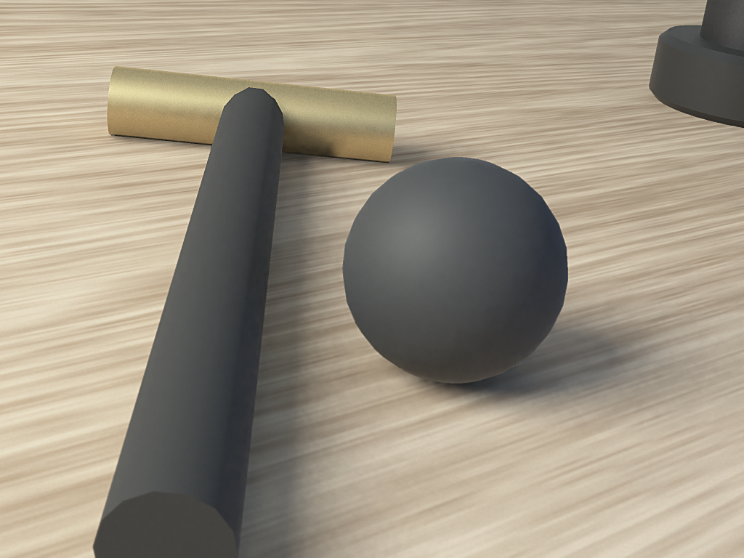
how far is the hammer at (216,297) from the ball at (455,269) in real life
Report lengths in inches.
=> about 2.2 inches
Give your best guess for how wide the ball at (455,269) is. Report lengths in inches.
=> about 2.2 inches
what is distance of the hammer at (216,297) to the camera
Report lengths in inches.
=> about 11.0 inches
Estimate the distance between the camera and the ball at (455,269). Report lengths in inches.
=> about 10.8 inches
